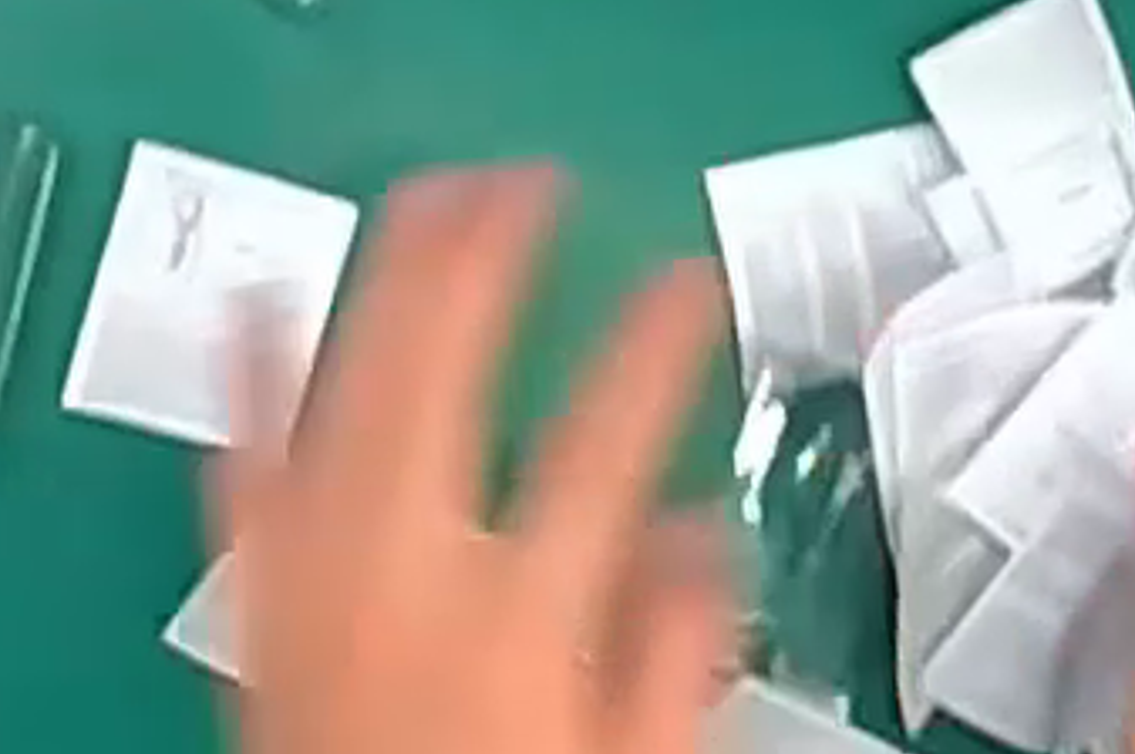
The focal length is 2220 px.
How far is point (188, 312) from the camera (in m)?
0.498
